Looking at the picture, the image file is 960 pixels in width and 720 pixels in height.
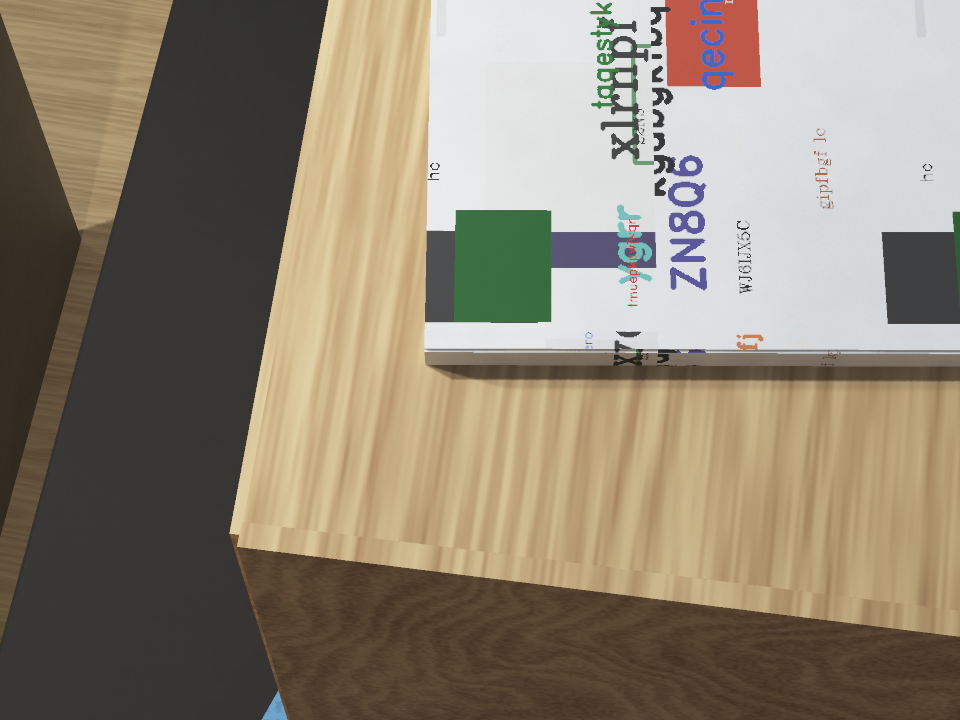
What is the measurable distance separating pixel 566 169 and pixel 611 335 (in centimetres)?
6.8

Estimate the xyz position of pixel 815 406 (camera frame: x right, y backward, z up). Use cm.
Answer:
(11.8, -85.4, -1.6)

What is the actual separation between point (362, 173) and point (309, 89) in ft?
1.532

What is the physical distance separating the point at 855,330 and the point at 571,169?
118mm

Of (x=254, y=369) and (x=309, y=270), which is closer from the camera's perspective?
(x=309, y=270)

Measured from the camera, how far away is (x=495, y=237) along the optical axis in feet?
2.847

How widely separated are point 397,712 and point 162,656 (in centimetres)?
24.9

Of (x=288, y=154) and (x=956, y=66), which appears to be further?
(x=288, y=154)

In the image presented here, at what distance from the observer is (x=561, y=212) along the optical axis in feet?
2.860

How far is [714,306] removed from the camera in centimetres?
85.6

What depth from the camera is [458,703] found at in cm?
97.9

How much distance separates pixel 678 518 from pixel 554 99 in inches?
6.48

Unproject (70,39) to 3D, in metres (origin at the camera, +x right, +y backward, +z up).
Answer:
(-0.394, -2.337, 0.309)

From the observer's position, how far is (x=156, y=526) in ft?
4.090

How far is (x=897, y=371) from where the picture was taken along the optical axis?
859 mm

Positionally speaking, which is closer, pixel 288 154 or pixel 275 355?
pixel 275 355

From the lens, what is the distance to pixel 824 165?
878 mm

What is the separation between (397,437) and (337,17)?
0.173 meters

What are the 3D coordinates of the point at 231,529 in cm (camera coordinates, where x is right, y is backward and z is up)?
(-8.6, -83.7, -5.8)

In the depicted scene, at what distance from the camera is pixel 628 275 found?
86.1 centimetres

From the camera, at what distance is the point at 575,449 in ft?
2.782
